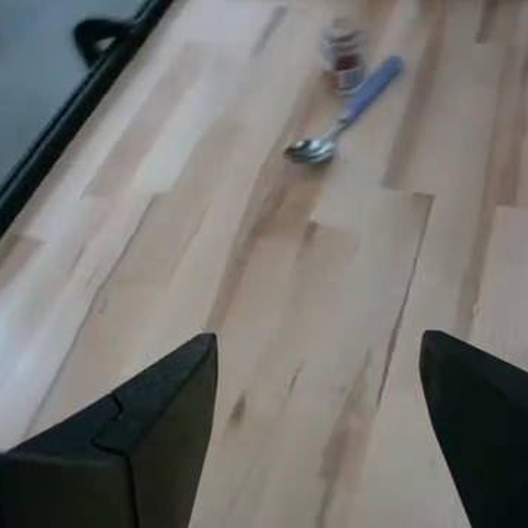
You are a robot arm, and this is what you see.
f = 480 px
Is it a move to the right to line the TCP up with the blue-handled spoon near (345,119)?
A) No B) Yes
B
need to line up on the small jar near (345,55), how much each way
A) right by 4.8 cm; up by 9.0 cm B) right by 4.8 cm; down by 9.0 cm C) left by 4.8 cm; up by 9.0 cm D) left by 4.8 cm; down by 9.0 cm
A
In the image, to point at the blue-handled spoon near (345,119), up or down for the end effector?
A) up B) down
A
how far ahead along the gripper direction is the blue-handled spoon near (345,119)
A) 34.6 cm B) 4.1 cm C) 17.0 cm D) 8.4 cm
A
